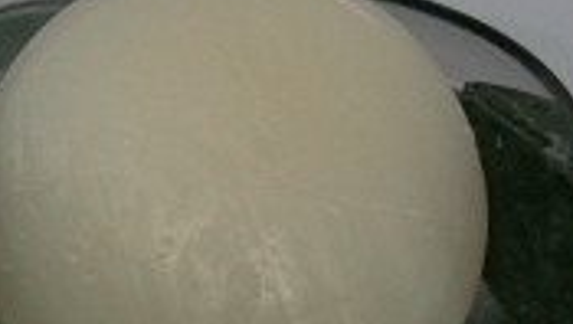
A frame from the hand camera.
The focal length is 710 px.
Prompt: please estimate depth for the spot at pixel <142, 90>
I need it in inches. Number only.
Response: 2.9

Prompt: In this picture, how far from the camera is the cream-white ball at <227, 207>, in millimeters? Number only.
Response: 70

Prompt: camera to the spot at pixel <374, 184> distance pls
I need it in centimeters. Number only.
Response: 7.5

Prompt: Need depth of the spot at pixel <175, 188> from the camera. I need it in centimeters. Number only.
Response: 7.0

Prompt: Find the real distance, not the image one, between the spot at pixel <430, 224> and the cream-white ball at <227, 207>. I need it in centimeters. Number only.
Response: 2.1

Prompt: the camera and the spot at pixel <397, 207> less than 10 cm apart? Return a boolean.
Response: True

